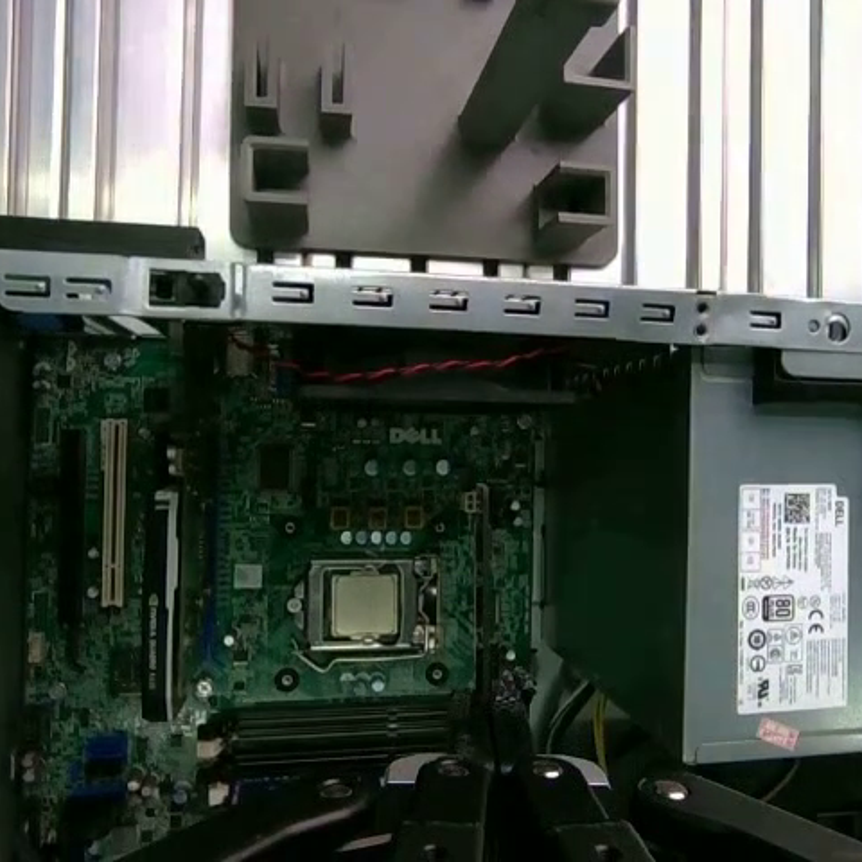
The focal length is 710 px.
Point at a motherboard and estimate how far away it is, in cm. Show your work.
Position in the image: (254, 552)
Opposite edges: (27, 589), (533, 607)
Apparent span = √((533 − 27)² + (607 − 589)²) = 506 px
Real span ≈ 24.6 cm
Depth = focal length × real span ÷ apparent span = 710 × 24.6 ÷ 506 = 34.5 cm
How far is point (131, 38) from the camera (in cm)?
34.9
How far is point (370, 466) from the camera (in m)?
0.35
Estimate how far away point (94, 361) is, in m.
0.34
